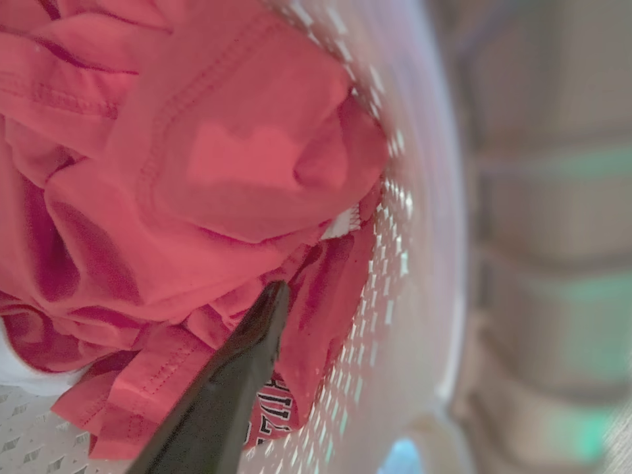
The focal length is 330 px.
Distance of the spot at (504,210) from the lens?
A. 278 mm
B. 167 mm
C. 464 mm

B.

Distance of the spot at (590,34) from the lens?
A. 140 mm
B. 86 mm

A.

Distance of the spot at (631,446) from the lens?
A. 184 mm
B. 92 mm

A.

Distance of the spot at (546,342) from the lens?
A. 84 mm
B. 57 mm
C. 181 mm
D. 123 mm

C.

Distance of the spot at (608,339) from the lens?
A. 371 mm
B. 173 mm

B.

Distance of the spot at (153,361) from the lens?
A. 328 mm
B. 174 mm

B.

